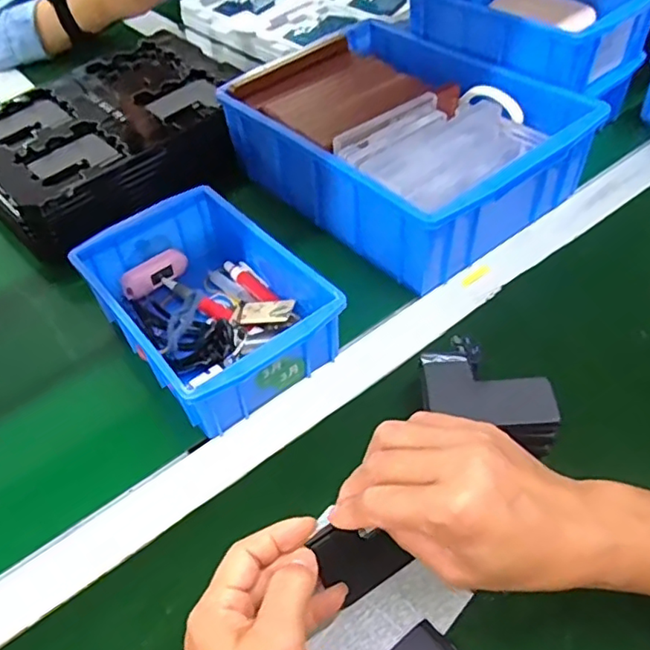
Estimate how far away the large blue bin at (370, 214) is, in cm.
53.9
